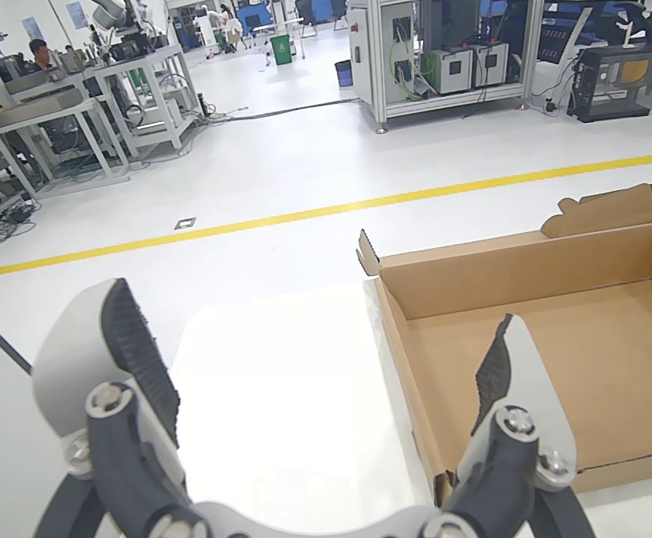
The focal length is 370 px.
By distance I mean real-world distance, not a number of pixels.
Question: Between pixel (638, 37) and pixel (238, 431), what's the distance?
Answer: About 3.93m, straight-line.

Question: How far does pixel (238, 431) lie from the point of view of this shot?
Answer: I'd say 0.33m.

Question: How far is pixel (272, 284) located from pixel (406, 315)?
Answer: Best guess: 1.31m.

